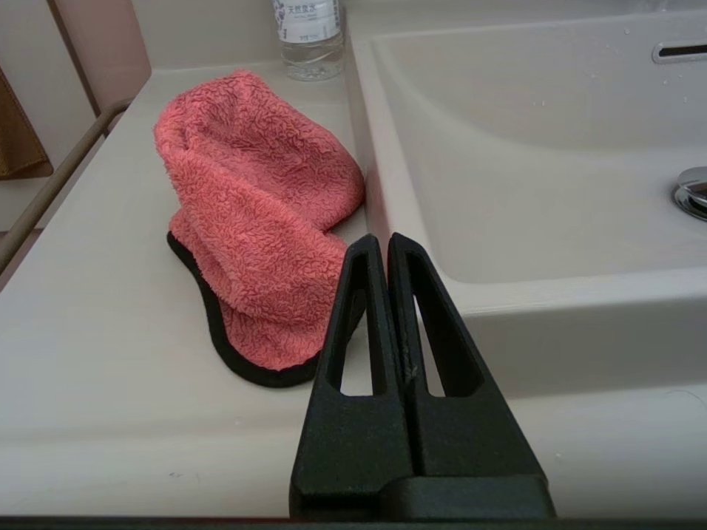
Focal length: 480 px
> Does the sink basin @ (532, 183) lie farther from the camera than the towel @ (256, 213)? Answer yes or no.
yes
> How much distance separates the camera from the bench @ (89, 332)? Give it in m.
approximately 0.246 metres
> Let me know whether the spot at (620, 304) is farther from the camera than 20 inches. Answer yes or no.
no
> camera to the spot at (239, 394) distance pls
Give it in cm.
approximately 21.2 centimetres
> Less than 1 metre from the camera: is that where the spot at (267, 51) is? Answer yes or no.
yes
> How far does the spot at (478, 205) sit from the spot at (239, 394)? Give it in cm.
approximately 25.5 centimetres
